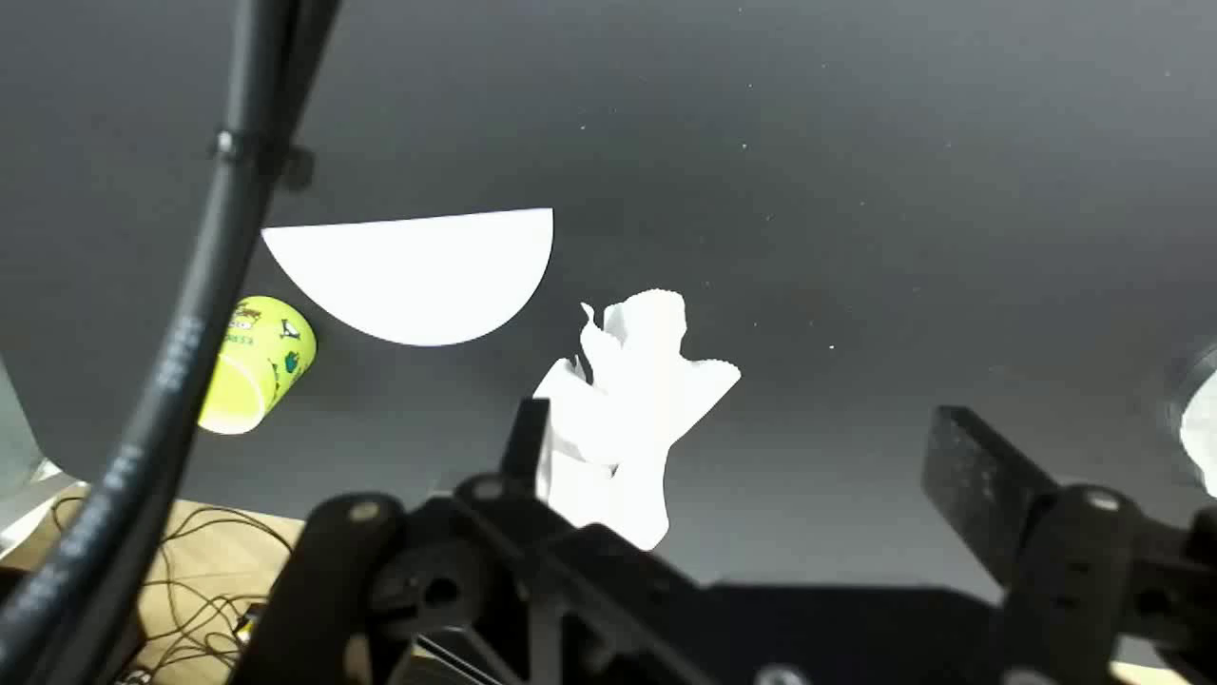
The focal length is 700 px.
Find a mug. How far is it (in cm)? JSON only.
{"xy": [271, 357], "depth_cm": 59.6}
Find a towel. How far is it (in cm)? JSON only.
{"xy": [647, 390], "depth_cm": 36.2}
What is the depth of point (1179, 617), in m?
0.113
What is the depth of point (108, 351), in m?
0.696
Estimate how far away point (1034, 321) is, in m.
0.564
